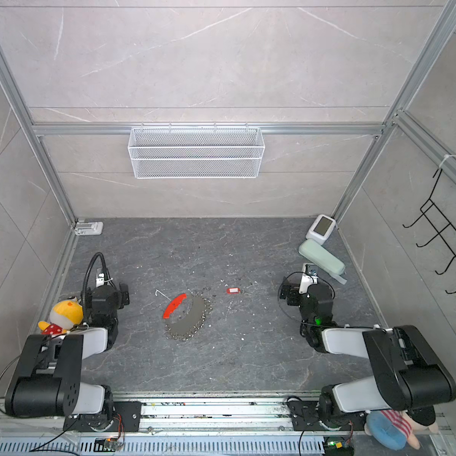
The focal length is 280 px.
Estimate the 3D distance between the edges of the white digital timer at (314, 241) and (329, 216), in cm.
14.9
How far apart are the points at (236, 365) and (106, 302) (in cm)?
43.6
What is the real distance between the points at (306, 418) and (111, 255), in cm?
84.2
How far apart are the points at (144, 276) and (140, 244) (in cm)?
16.3
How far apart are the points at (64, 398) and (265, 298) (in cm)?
72.4
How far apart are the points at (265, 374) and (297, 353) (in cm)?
12.7
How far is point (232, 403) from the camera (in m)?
0.782
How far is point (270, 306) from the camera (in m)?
0.968
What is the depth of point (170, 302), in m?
0.978
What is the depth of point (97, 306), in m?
0.710
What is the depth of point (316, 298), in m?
0.713
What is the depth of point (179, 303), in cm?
96.8
